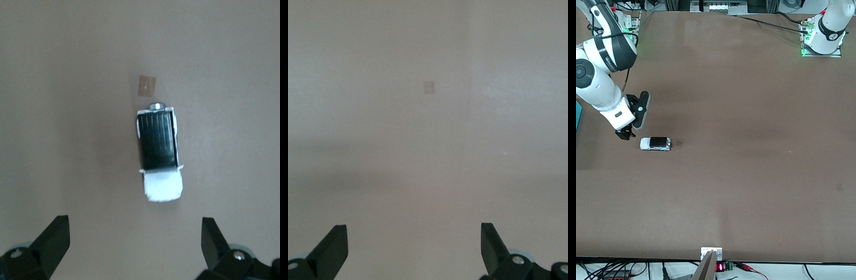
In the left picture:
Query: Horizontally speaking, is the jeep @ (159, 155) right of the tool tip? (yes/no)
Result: yes
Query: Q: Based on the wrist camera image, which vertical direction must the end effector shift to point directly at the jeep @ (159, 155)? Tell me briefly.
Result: For pointing at the jeep @ (159, 155), the required shift in the wrist image is up.
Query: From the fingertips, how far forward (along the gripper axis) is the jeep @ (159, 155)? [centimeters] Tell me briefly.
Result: Depth-wise, along the approach, the jeep @ (159, 155) lies in front of the fingers by 12.5 centimetres.
